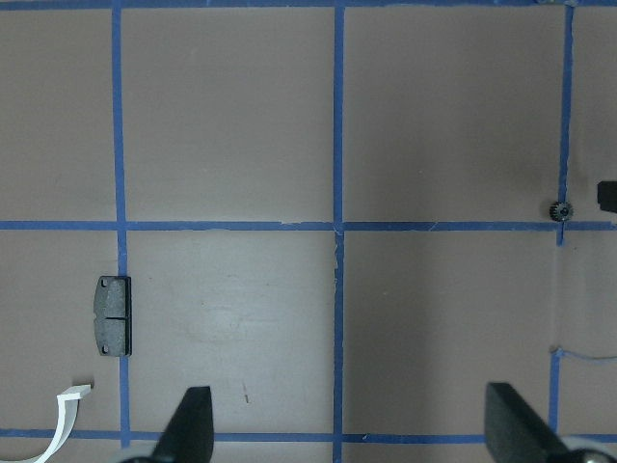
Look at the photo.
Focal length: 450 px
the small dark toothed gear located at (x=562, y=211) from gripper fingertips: 420 mm
